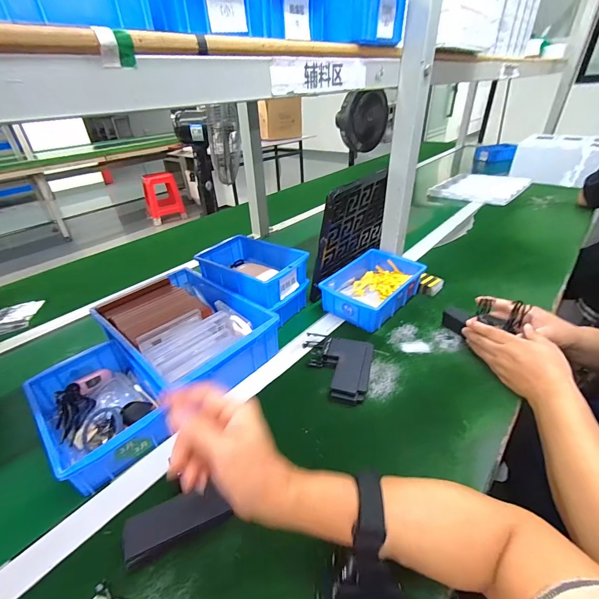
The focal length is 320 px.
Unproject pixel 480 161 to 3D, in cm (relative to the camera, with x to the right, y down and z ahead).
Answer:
(105.3, -80.5, 189.0)

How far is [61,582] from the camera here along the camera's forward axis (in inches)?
11.74

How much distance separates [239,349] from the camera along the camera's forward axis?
1.541ft

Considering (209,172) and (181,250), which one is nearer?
(181,250)

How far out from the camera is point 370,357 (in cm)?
52.2

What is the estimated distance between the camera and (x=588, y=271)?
120.8 centimetres

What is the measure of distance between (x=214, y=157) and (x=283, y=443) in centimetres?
122.6

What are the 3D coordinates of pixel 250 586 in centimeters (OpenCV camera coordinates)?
(-4.7, 26.8, 29.5)

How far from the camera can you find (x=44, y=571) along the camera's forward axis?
1.005ft

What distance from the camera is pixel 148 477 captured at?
0.378 metres

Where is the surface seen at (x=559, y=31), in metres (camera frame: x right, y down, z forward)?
(1.520, -1.571, 1.909)

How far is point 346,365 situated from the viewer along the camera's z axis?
503 mm

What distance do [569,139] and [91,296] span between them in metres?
2.080

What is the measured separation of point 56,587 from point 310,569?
0.797 ft

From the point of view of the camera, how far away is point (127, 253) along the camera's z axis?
105.0 cm

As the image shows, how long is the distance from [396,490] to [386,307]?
1.186ft

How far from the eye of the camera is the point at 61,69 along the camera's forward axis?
0.771ft

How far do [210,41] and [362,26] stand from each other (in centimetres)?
26.1

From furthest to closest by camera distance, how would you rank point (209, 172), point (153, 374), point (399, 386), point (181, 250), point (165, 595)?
1. point (209, 172)
2. point (181, 250)
3. point (399, 386)
4. point (153, 374)
5. point (165, 595)

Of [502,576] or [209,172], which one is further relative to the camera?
[209,172]

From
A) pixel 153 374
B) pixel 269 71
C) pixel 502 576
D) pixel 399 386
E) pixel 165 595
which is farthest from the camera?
pixel 399 386

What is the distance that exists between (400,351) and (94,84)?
1.739 feet

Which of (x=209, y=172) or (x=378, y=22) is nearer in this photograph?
(x=378, y=22)
